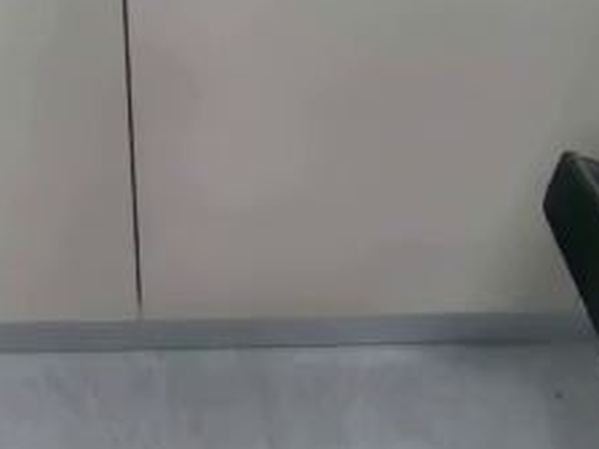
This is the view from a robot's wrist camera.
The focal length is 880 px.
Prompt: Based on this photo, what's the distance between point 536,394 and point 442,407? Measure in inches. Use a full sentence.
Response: Measured point to point, point 536,394 and point 442,407 are 3.9 inches apart.

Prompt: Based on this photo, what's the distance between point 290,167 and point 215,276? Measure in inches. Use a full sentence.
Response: Measured point to point, point 290,167 and point 215,276 are 5.4 inches apart.

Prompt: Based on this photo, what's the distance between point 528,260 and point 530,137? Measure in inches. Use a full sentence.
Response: Measured point to point, point 528,260 and point 530,137 are 5.7 inches apart.

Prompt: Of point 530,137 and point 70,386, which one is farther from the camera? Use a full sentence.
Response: Comparing point 70,386 with point 530,137, the object at greater depth is point 70,386.

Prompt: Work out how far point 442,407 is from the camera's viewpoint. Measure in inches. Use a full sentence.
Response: The camera sees point 442,407 at a depth of 36.4 inches.

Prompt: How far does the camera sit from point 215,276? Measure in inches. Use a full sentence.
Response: The camera sees point 215,276 at a depth of 30.8 inches.

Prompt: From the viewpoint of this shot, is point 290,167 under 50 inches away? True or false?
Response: True

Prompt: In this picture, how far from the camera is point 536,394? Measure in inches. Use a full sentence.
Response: The image puts point 536,394 at a depth of 37.1 inches.

